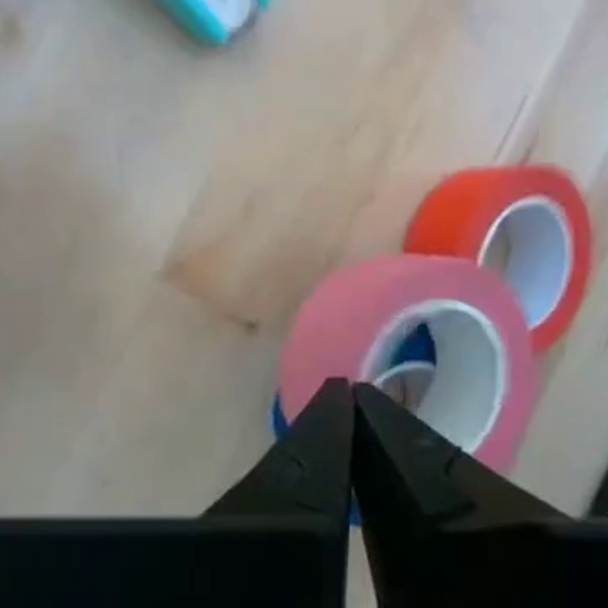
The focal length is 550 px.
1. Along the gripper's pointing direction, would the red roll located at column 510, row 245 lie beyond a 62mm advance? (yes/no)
yes
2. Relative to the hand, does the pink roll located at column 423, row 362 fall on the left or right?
To grasp the pink roll located at column 423, row 362, the jaws have to slide right.
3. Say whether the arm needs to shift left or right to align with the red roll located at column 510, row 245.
Relative to the gripper, the red roll located at column 510, row 245 is on the right.
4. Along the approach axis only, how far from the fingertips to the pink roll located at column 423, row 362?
Only counting the approach direction, the pink roll located at column 423, row 362 is forward of the fingertip plane by 42mm.
